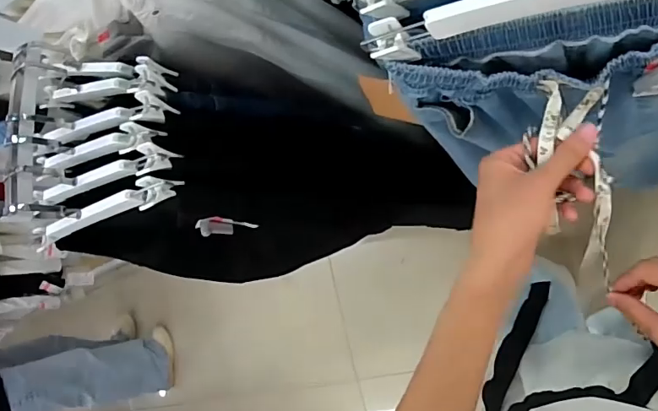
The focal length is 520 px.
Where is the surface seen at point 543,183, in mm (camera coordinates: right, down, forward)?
(160, -19, 366)

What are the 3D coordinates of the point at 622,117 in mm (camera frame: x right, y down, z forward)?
(322, -110, 512)

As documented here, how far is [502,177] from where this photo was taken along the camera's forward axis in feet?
1.244

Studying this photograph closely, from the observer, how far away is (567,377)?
1.448 ft

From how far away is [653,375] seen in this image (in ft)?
1.238

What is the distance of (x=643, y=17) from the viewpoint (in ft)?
1.116

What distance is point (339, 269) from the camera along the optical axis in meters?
1.699

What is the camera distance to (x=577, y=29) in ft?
1.207

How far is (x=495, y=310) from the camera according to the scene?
1.226ft

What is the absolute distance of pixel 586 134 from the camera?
0.364 meters

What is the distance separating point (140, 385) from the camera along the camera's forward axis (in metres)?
2.154

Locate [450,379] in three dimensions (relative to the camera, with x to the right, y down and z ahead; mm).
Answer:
(89, 133, 371)
